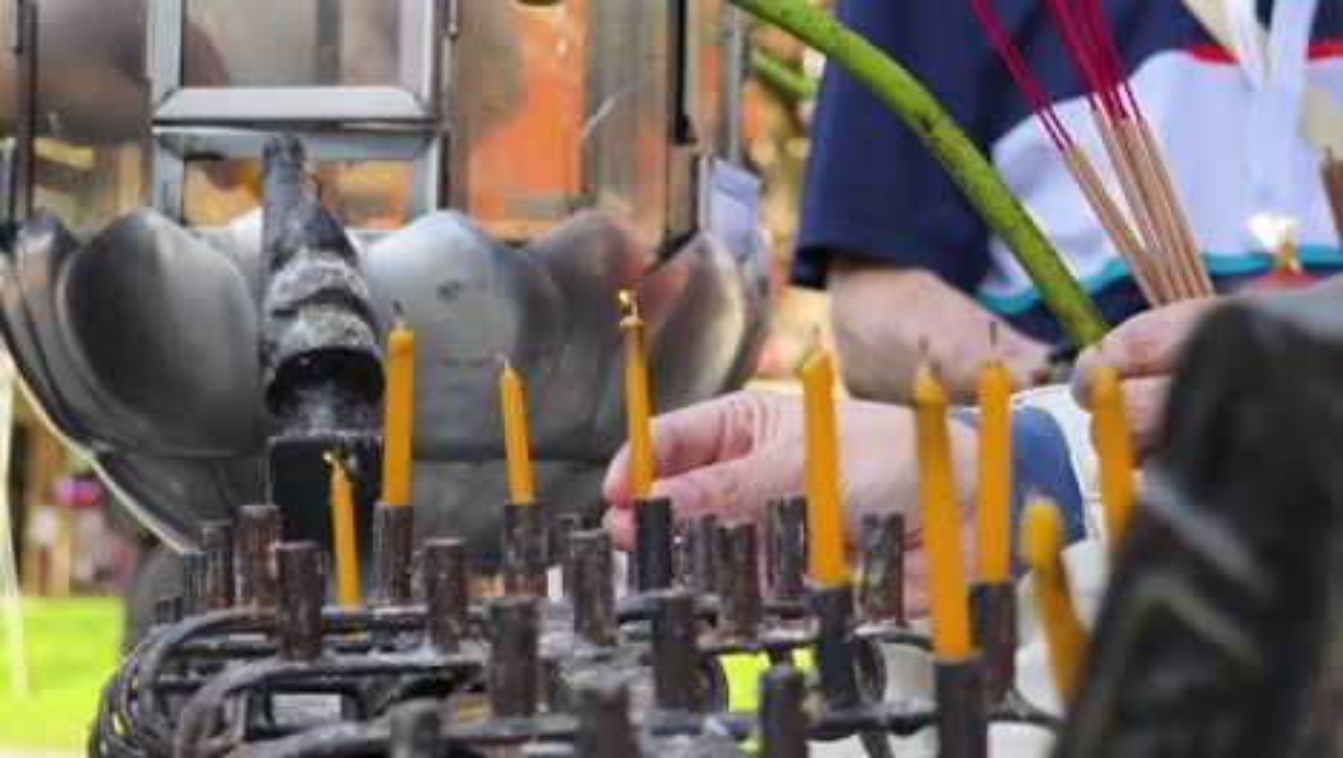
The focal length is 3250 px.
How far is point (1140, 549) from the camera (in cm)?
104.4
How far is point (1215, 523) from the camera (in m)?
1.027
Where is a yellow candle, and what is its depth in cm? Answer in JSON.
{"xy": [939, 521], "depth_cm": 125.1}
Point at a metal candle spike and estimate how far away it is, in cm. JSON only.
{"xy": [882, 567], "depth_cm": 153.8}
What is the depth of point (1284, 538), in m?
1.013
